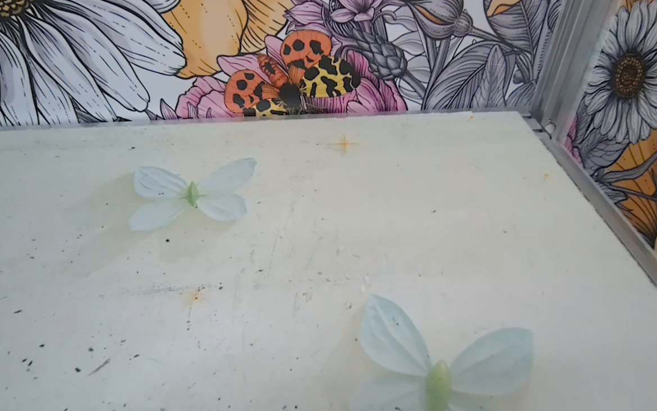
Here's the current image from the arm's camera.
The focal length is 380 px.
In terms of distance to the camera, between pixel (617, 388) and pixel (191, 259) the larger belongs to pixel (191, 259).
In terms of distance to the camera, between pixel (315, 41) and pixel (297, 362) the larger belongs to pixel (315, 41).
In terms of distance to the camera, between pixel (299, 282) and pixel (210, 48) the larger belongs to pixel (210, 48).
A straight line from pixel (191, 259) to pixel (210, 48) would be 23.6 cm long.
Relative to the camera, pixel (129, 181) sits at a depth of 35.0 cm.
